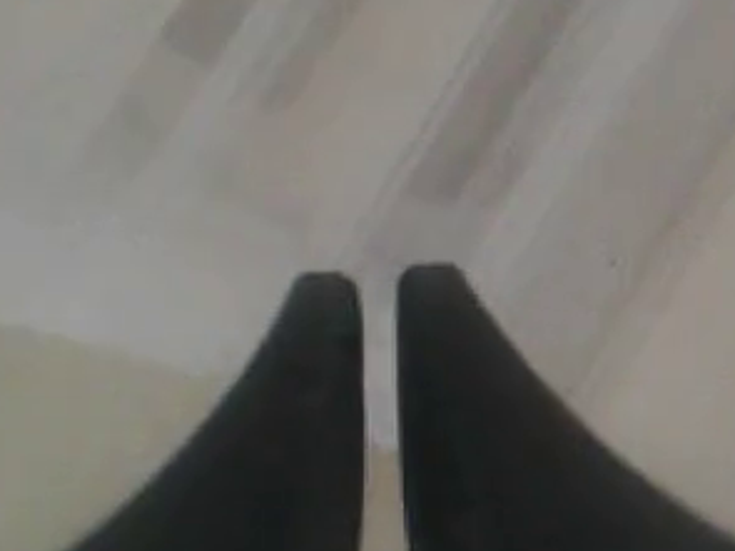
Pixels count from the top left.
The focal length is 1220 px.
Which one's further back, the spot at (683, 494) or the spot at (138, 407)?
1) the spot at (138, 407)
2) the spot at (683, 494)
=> 1
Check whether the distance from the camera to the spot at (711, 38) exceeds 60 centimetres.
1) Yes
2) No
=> 2
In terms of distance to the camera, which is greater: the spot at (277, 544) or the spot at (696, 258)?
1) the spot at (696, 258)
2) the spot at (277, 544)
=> 1
